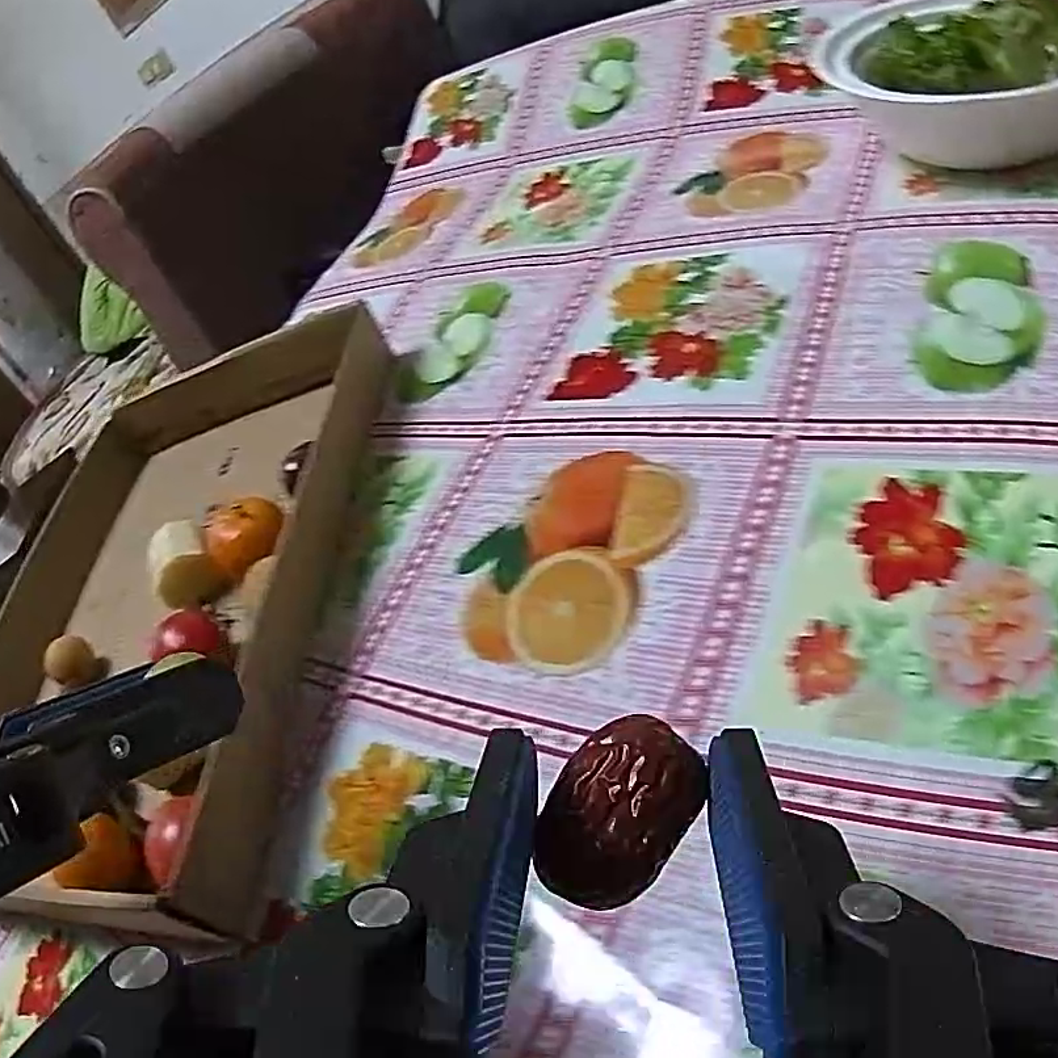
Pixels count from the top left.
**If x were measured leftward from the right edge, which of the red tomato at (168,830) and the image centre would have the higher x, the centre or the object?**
the object

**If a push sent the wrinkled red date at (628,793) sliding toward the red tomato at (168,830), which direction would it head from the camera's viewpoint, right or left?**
left

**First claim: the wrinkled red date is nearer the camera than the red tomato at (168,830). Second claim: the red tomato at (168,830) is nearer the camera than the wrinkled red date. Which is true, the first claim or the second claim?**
the first claim

